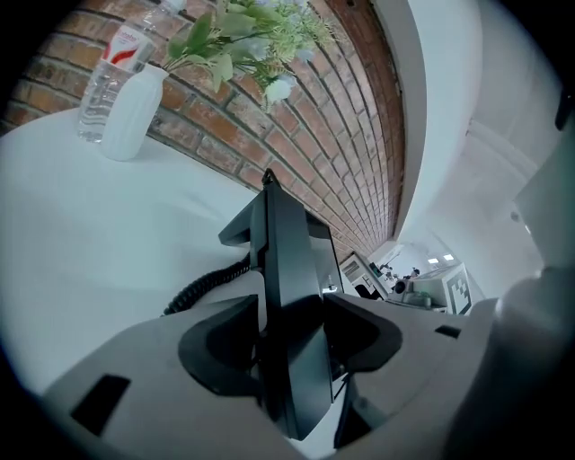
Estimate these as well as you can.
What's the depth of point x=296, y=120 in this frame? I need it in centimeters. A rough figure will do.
31 cm
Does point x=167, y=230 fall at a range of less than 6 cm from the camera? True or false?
false
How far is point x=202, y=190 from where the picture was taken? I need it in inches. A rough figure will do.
8 in
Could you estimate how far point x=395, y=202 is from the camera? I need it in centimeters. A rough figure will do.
110 cm
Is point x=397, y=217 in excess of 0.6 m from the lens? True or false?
true
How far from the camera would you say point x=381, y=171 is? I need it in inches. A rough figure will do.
25 in
